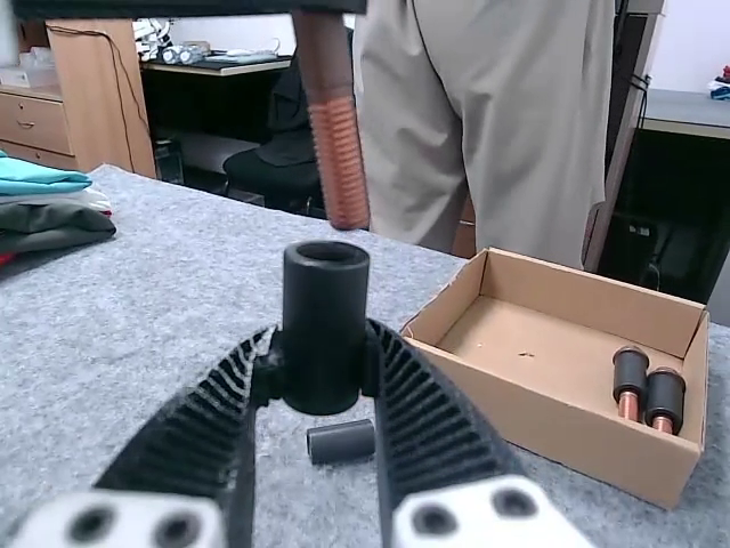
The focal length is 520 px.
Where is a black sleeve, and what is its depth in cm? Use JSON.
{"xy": [325, 325], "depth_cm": 12.0}
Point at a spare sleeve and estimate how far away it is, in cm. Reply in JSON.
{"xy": [340, 441], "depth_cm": 26.0}
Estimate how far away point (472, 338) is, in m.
0.357
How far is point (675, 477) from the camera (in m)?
0.234
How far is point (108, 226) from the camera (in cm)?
51.3
